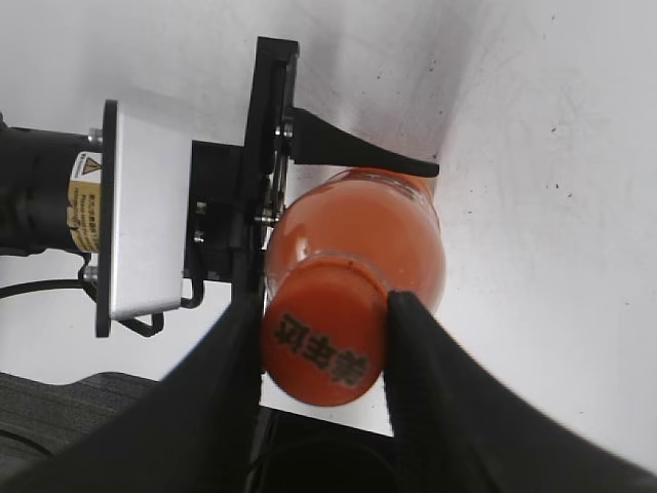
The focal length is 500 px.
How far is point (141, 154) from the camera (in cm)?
14.6
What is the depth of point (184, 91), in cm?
35.6
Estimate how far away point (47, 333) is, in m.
0.41
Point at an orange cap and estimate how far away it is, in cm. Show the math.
Position in the image: (324, 317)
Edge pixels: (322, 405), (326, 257)
Apparent span = √((326 - 322)² + (405 - 257)²) = 148 px
Real span ≈ 3.4 cm
Depth = focal length · real span / apparent span = 500 · 3.4 / 148 = 11.5 cm
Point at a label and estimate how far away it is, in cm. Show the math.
Position in the image: (83, 213)
Edge pixels: (82, 250), (85, 152)
Apparent span = √((85 - 82)² + (250 - 152)²) = 98 px
Real span ≈ 4.3 cm
Depth = focal length · real span / apparent span = 500 · 4.3 / 98 = 21.9 cm
